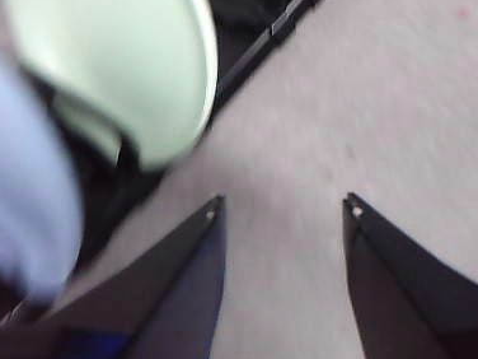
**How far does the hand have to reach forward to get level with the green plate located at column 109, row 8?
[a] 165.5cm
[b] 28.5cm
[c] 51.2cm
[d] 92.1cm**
b

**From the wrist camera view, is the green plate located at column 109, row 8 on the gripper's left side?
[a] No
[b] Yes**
b

